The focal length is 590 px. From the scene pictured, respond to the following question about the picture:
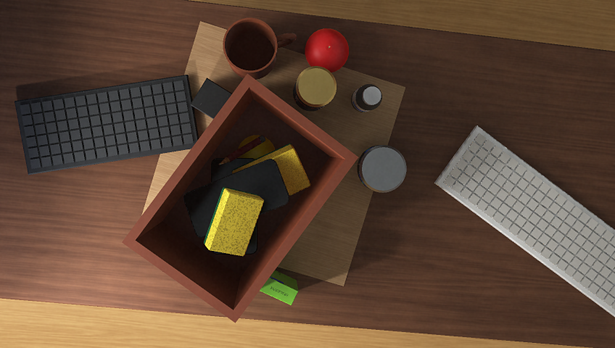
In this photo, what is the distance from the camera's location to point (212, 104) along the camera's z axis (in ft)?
3.31

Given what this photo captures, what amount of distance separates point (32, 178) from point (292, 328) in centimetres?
115.8

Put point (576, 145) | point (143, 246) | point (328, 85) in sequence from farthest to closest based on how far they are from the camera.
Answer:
point (576, 145), point (328, 85), point (143, 246)

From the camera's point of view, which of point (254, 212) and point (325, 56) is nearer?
point (254, 212)

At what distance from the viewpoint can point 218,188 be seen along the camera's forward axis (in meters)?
0.92

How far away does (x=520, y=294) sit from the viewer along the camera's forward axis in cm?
111.7

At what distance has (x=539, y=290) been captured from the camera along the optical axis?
44.06 inches

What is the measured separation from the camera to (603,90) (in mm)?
1109

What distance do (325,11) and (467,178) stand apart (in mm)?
1049

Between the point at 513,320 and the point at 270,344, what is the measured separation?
3.458ft

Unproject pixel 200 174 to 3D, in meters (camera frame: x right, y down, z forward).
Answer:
(-0.192, 0.001, 1.064)

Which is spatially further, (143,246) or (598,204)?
(598,204)

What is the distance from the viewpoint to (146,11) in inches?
41.27

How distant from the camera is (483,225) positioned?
110.6 cm

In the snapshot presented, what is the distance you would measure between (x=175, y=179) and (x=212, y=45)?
31.8 centimetres

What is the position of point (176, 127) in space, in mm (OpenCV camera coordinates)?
(-230, -81, 1044)

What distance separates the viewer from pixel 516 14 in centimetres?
199.2
